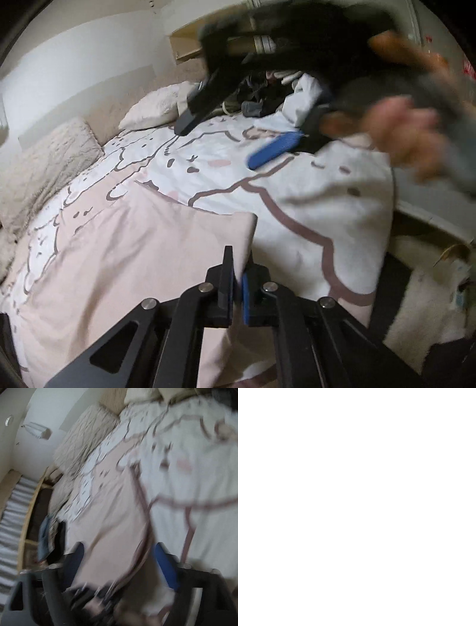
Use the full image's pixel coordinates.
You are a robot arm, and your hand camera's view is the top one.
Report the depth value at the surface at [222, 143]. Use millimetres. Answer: 403
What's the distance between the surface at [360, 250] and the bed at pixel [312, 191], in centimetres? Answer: 10.2
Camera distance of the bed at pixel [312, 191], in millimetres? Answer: 226
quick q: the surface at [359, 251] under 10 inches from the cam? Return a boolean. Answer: True
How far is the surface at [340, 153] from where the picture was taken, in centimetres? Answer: 27.3
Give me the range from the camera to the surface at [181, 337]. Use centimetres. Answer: 4.8
